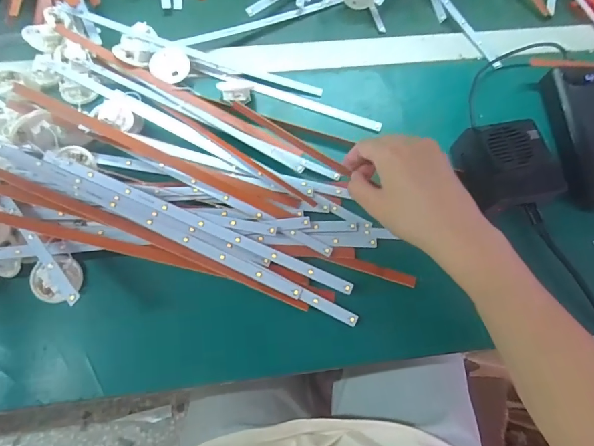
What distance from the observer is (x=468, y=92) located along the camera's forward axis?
0.403 metres

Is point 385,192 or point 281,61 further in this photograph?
point 281,61

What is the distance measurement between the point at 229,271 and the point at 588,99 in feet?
1.282

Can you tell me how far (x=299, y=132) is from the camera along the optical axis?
0.399 m

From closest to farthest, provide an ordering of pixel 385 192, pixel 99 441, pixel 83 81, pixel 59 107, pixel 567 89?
pixel 385 192 → pixel 59 107 → pixel 83 81 → pixel 567 89 → pixel 99 441

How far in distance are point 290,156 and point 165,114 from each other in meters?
0.127

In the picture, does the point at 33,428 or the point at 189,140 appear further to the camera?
the point at 33,428

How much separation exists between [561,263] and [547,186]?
0.071 meters

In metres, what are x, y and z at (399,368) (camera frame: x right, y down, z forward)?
(0.117, 0.168, 0.461)

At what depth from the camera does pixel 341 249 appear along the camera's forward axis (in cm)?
35.0

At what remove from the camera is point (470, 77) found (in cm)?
41.2

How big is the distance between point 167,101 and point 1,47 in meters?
0.205

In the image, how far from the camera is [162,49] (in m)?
0.395

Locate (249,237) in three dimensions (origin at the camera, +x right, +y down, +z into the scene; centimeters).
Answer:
(-4.1, 1.2, 33.2)

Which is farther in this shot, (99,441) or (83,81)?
(99,441)

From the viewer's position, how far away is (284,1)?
1.485 ft

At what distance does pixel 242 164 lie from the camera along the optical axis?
364mm

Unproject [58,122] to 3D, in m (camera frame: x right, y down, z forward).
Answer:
(-0.215, -0.091, 0.344)

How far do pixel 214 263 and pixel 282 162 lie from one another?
118 mm

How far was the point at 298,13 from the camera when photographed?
45.0cm

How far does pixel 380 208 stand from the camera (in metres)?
0.294

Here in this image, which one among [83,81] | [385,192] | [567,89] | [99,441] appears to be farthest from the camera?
[99,441]

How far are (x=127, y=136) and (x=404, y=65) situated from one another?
29.5cm
